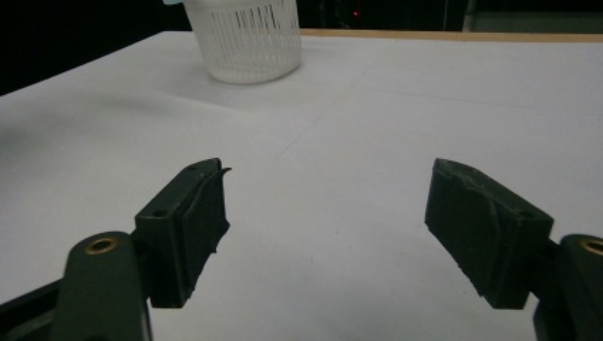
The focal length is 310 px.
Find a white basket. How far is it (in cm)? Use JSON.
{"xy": [245, 30], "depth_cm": 32.3}
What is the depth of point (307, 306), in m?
0.15
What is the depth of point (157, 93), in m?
0.38
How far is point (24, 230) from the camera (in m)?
0.22
